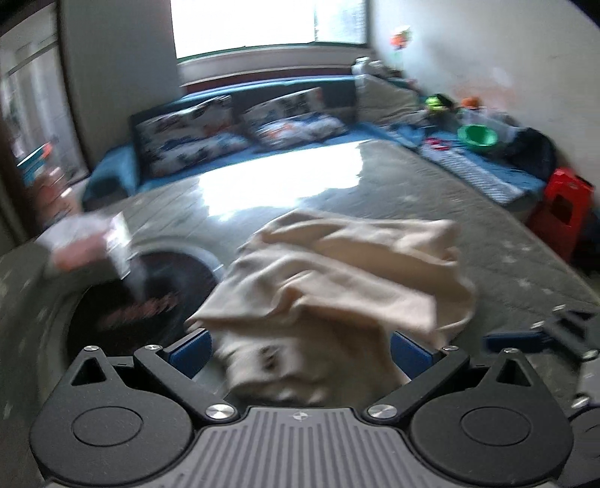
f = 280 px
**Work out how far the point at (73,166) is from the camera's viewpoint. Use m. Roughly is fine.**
approx. 2.69 m

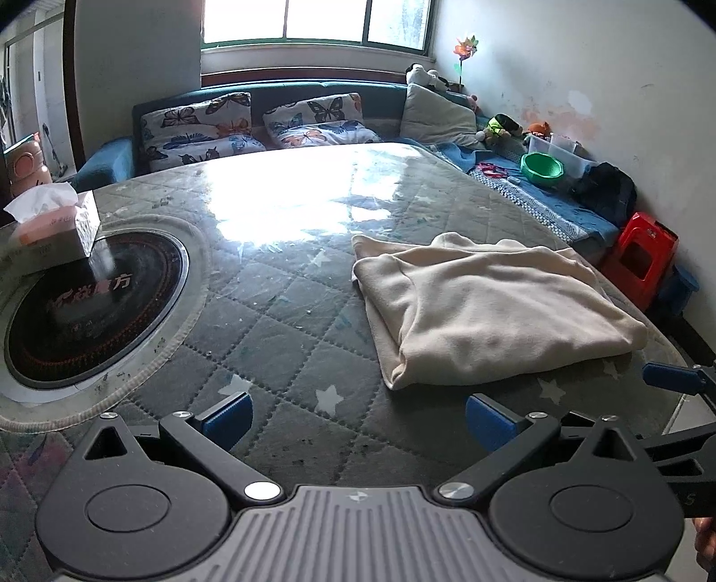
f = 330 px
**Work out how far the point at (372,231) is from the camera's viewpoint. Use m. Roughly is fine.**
approx. 0.36 m

